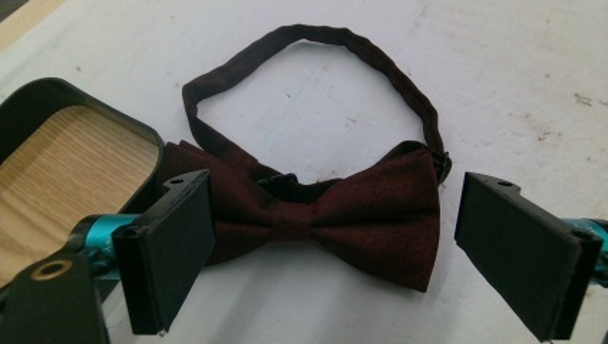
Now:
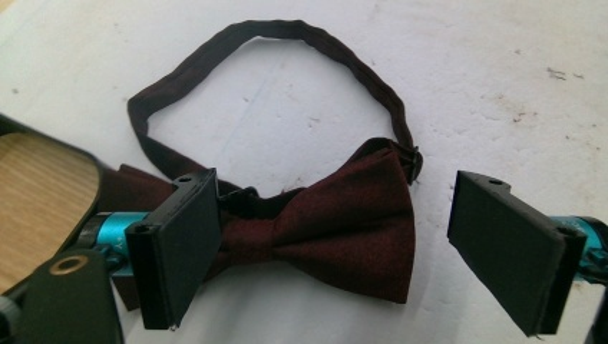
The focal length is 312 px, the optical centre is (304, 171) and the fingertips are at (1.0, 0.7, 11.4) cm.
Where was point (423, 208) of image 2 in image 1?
[447, 210]
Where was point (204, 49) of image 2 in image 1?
[254, 46]
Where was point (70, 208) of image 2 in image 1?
[124, 177]
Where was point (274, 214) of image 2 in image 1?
[312, 199]
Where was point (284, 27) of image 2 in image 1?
[330, 34]
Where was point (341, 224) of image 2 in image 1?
[374, 213]
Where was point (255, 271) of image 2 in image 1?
[293, 248]
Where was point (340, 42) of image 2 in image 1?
[382, 52]
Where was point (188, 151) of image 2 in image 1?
[233, 136]
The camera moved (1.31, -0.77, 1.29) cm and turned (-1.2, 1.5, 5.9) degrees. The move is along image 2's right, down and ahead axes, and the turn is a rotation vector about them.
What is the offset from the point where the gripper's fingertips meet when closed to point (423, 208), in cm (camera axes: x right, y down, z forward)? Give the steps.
Same point in image 1: (447, 210)
Lens distortion: small
With the camera's turn undone = (447, 210) rotated by (1.2, -1.5, -5.9) degrees = (440, 189)
Parallax in y = 189 − 208 = -19 px
Pixels from centre = 189 − 171 = 18 px
Depth = (focal length × move down − pixels from centre × move ahead) / parallax = (312 × (-0.77) − 18 × 1.29) / (-19) = (-240.24 − 23.22) / (-19) = -263.46 / (-19) = 13.9 cm
Right of the camera = (x − centre x) × depth / focal length = (423 − 304) × 13.9 / 312 = 5.3 cm
Down from the camera = (y − centre y) × depth / focal length = (208 − 171) × 13.9 / 312 = 1.6 cm
From the fingertips = (right, down, depth) − fingertips = (5.3, 1.6, 13.9) − (1.0, 0.7, 11.4) = (4.3, 0.9, 2.5) cm
Between the fingers? no
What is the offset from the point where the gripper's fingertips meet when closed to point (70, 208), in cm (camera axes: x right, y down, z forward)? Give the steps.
Same point in image 1: (124, 177)
Lens distortion: small
With the camera's turn undone = (124, 177) rotated by (1.2, -1.5, -5.9) degrees = (114, 190)
Parallax in x = 114 − 70 = 44 px
Pixels from centre = 114 − 304 = -190 px
Depth = (focal length × move right − pixels from centre × move ahead) / parallax = (312 × 1.31 − (-190) × 1.29) / 44 = (408.72 − (-245.1)) / 44 = 653.82 / 44 = 14.9 cm
Right of the camera = (x − centre x) × depth / focal length = (70 − 304) × 14.9 / 312 = -11.2 cm
Down from the camera = (y − centre y) × depth / focal length = (208 − 171) × 14.9 / 312 = 1.8 cm
From the fingertips = (right, down, depth) − fingertips = (-11.2, 1.8, 14.9) − (1.0, 0.7, 11.4) = (-12.2, 1.1, 3.5) cm
Between the fingers? no
